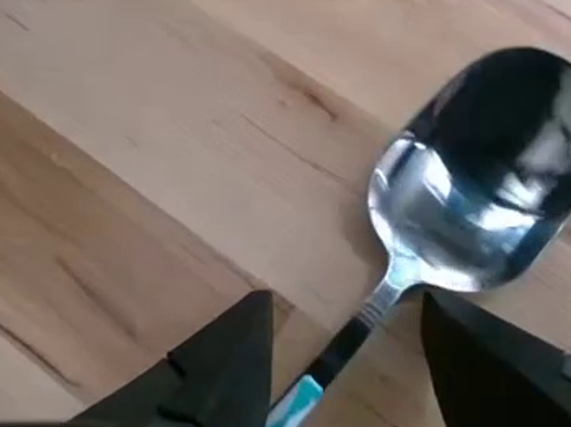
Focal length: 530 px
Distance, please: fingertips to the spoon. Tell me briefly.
Distance from the fingertips to the spoon: 0.038 m.
